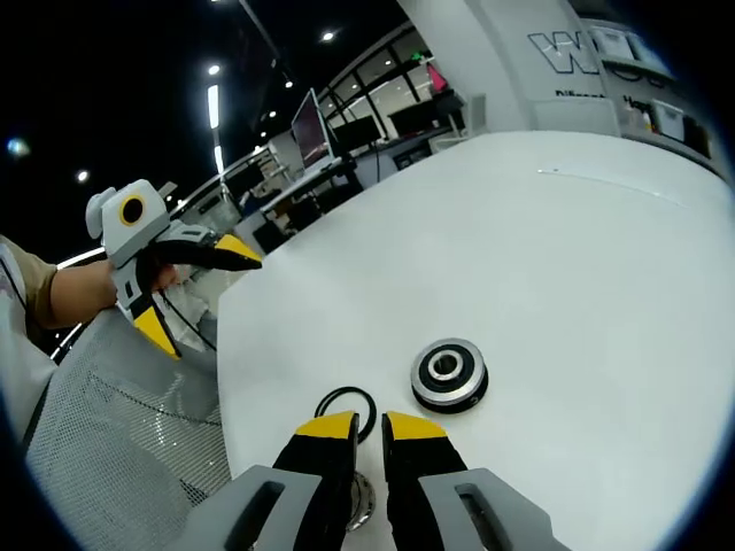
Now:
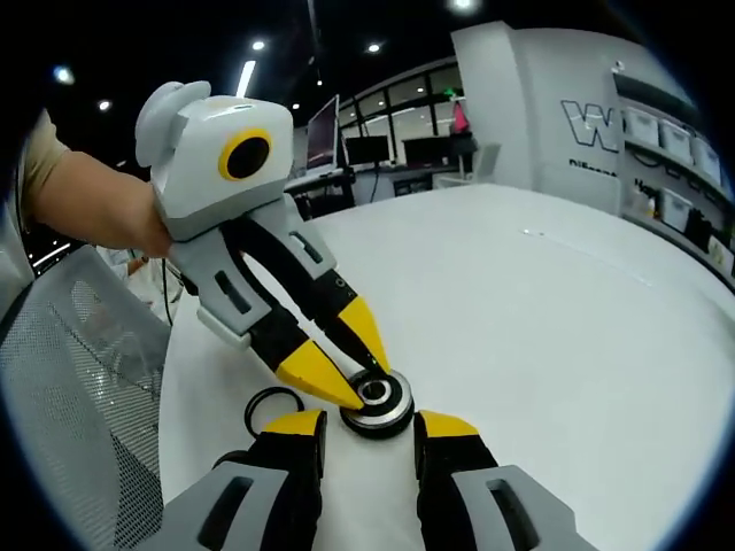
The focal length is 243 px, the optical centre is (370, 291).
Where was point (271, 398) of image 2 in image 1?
[339, 399]
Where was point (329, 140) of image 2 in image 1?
[318, 134]
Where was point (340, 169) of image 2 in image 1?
[339, 158]
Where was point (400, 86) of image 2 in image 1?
[367, 64]
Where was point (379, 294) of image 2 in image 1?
[413, 272]
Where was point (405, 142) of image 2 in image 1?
[391, 117]
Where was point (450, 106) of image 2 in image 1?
[423, 69]
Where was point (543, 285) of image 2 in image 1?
[571, 221]
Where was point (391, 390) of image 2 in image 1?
[462, 362]
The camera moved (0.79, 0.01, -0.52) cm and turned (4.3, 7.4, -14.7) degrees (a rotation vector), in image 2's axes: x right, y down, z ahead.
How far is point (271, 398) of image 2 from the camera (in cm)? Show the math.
In image 1: (339, 399)
Lens distortion: too large to triangulate
Depth ≈ 15.5 cm
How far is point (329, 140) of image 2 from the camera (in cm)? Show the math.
In image 1: (318, 134)
Lens distortion: too large to triangulate
Depth ≈ 60.9 cm
